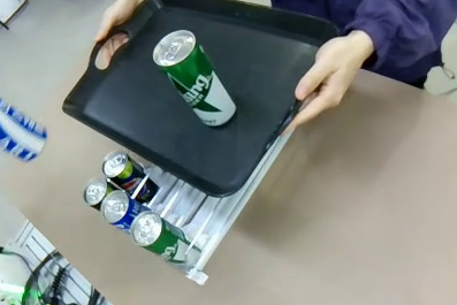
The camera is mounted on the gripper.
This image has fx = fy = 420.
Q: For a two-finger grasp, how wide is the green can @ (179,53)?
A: 50 millimeters or so.
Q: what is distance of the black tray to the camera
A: It's roughly 577 millimeters from the lens.
